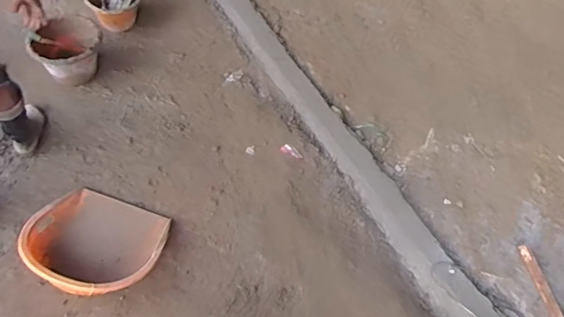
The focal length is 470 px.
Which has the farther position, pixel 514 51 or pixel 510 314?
pixel 514 51

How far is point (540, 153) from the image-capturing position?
2073mm

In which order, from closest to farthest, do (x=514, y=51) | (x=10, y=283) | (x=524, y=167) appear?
(x=10, y=283)
(x=524, y=167)
(x=514, y=51)

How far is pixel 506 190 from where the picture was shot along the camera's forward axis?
193.3cm

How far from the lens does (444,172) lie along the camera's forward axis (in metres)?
1.98

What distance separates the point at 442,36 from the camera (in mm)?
2531

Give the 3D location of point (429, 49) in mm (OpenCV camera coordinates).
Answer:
(765, -564, 2447)

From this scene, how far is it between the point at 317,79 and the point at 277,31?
376 millimetres

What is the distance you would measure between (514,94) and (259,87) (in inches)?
49.04

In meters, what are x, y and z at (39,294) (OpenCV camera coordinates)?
(-0.774, 0.435, 1.507)

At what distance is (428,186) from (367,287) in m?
0.52

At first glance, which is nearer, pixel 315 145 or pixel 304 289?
pixel 304 289

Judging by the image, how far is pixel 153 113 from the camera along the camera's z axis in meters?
2.07

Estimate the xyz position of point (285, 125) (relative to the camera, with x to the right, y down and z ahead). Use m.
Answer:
(0.013, -0.145, 2.070)

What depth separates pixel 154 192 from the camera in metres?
1.83

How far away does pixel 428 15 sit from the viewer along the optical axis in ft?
8.70

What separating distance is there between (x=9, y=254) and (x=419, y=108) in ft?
5.77

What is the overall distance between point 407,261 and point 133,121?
1270 millimetres

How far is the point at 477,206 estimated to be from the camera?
1865 millimetres

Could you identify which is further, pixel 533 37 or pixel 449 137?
pixel 533 37

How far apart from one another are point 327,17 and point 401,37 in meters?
0.41

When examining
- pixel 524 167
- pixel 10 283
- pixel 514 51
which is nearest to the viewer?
pixel 10 283

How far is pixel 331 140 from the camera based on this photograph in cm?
207.7
